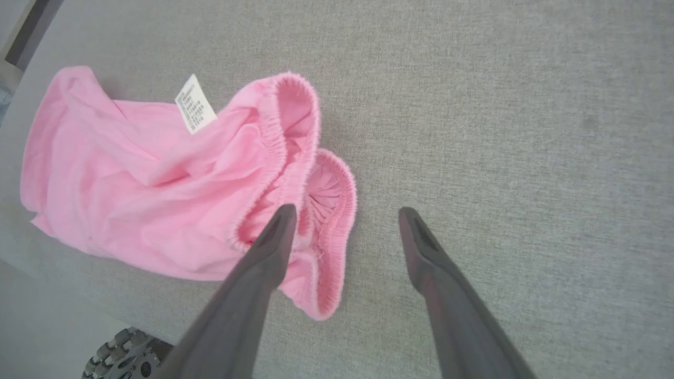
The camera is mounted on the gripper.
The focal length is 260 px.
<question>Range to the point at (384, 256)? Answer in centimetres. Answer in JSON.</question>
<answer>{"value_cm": 15.3}</answer>
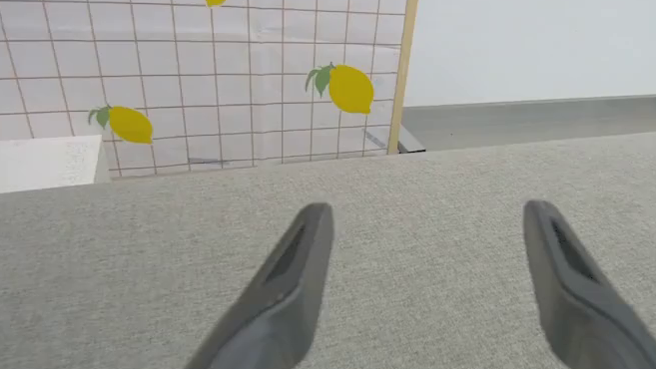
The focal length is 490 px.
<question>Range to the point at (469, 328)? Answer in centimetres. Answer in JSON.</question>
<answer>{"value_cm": 19.3}</answer>
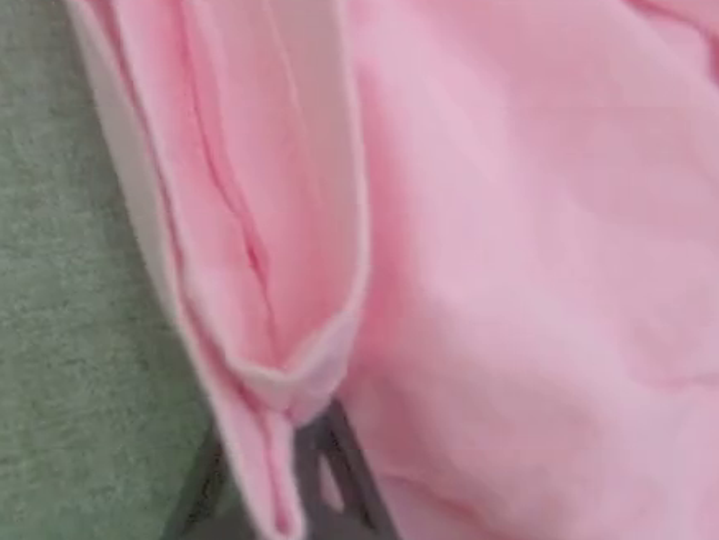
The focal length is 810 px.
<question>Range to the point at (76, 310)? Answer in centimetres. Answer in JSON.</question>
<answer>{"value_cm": 10.3}</answer>
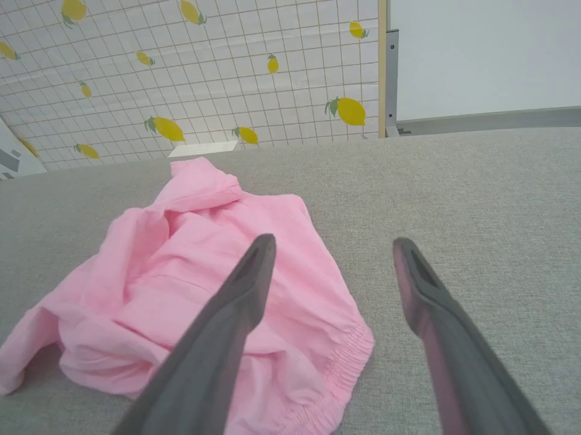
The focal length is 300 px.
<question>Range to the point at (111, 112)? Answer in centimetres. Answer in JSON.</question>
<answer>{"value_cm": 93.1}</answer>
